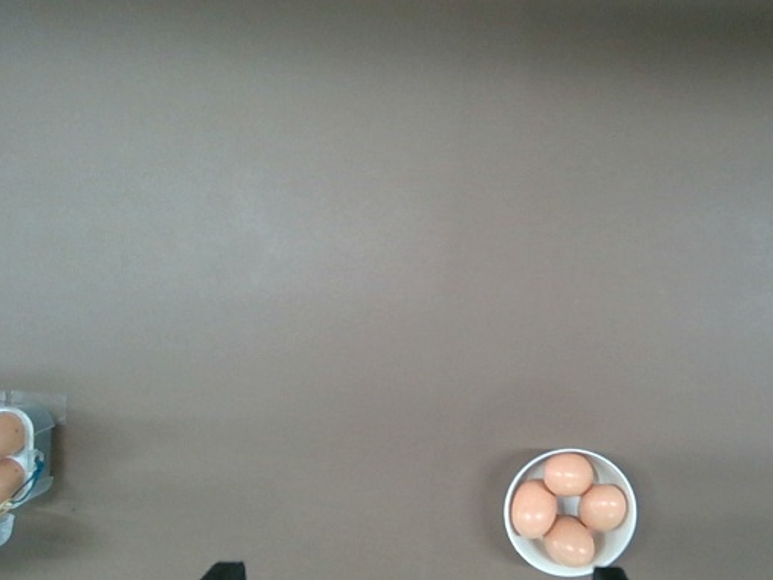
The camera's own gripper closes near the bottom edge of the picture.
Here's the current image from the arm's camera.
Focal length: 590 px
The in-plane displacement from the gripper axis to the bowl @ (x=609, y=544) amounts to 148 mm right and 146 mm down.
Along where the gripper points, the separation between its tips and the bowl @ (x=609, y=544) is 356 mm.
